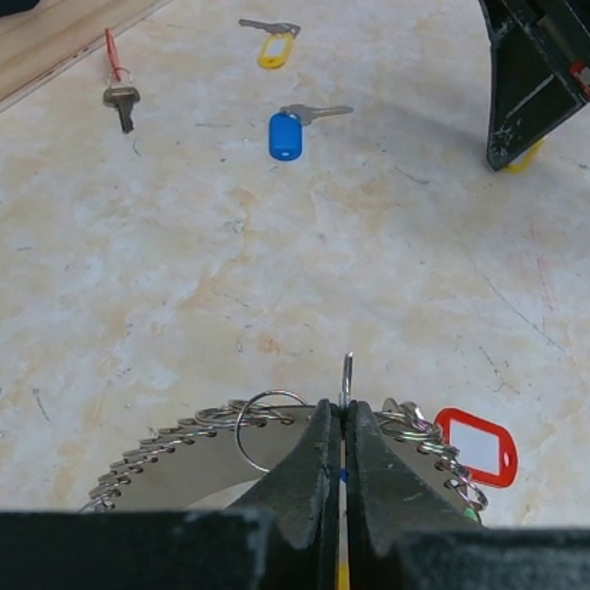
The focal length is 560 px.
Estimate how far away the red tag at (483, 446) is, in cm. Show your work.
Actual span ≈ 4.4 cm
Edges: (452, 408), (513, 482)
Apparent span = √((513 - 452)² + (482 - 408)²) = 96 px
Depth = focal length · actual span / apparent span = 560 · 4.4 / 96 = 25.7 cm
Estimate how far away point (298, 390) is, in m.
0.272
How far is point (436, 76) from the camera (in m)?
0.445
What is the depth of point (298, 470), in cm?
9.8
